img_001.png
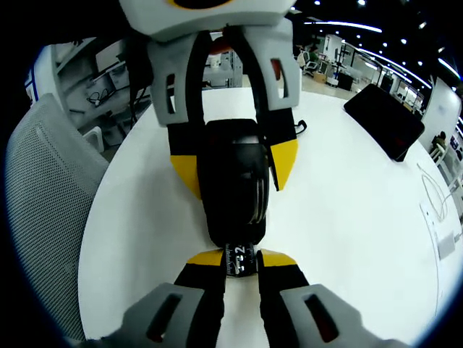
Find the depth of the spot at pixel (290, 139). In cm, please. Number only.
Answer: 9.9
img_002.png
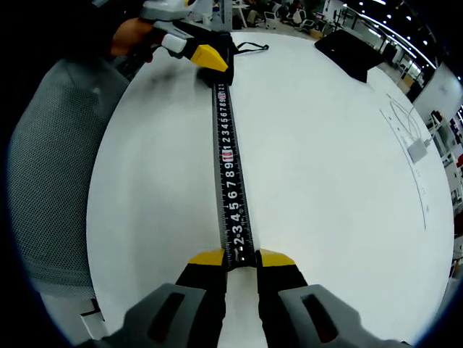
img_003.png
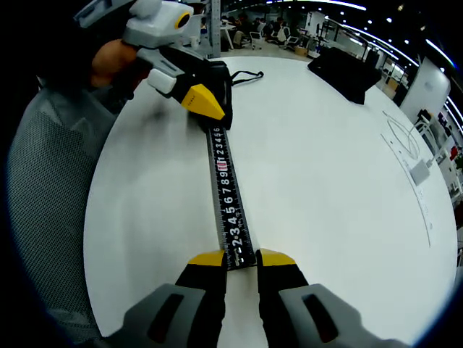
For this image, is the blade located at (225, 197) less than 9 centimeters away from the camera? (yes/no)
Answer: No
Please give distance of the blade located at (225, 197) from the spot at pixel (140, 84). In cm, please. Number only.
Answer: 46.7
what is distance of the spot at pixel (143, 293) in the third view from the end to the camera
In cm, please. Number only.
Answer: 9.2
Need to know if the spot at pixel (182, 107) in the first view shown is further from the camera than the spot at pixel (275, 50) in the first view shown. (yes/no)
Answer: Yes
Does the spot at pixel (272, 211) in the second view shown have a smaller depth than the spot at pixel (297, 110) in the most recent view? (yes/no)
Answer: Yes
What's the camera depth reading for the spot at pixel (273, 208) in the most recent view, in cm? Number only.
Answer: 14.9
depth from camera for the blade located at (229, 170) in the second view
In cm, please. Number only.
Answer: 13.9
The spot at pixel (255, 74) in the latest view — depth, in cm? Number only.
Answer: 30.7
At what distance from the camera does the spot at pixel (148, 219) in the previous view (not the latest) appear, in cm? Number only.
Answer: 13.6
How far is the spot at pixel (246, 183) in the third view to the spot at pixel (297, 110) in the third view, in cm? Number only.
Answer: 17.6
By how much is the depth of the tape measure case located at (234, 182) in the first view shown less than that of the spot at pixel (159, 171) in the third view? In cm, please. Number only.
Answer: 8.4
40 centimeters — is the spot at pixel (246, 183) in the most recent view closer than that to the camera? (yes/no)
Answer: Yes
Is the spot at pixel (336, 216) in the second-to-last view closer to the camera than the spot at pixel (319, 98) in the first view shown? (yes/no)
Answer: Yes
